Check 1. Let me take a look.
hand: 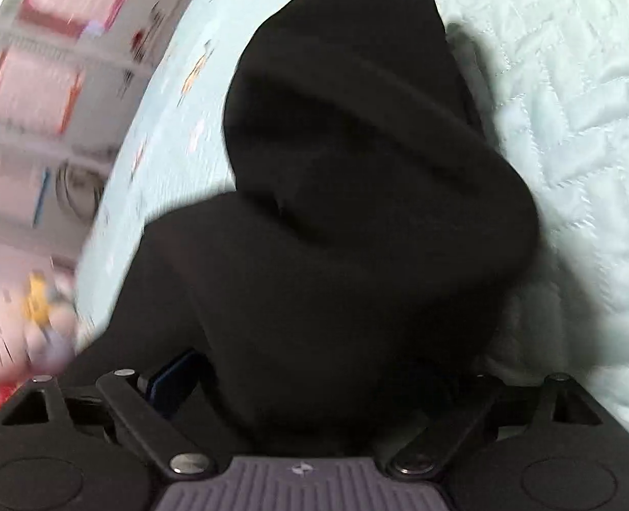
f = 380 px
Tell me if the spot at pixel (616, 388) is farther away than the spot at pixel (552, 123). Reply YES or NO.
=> NO
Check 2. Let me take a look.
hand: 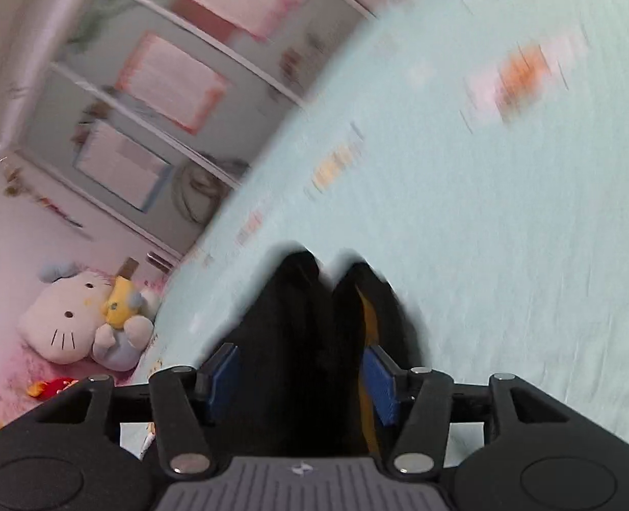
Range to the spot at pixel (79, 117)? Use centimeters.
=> 201.4
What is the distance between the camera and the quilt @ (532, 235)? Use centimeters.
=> 16.4
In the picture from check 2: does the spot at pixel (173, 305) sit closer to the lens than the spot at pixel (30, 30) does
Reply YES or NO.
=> YES
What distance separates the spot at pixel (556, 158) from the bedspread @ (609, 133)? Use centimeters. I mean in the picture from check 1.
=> 2.5
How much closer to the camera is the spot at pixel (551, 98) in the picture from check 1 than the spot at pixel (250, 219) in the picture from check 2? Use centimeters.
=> 70.3
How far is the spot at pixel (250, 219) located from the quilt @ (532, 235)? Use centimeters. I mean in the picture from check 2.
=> 71.3
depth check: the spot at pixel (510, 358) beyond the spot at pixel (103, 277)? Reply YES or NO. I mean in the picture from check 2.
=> NO
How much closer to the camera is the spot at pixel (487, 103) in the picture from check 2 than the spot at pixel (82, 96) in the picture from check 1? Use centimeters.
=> 158.2
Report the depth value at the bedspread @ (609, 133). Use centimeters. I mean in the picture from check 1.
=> 10.4
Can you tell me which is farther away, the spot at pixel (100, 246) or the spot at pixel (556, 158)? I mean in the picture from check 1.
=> spot at pixel (100, 246)
